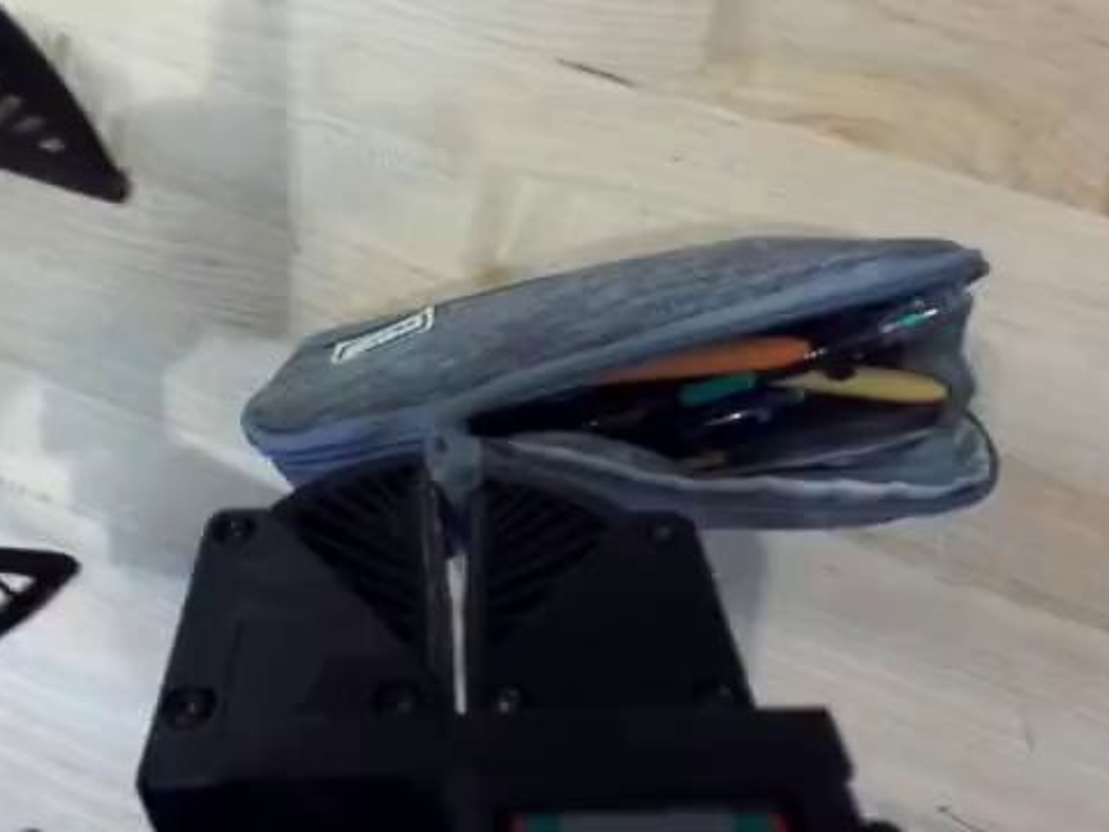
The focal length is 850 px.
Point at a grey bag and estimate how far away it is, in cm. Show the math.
Location: (384, 384)
Opposite edges: (266, 383), (973, 383)
Span in pixels = 973 - 266 = 707 px
Real span ~ 22.4 cm
Distance from the camera = focal length * real span / span in pixels = 850 * 22.4 / 707 = 26.9 cm
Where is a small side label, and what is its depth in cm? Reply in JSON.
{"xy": [417, 322], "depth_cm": 28.1}
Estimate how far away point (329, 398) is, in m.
0.253
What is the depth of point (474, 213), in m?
0.326
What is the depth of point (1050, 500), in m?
0.298
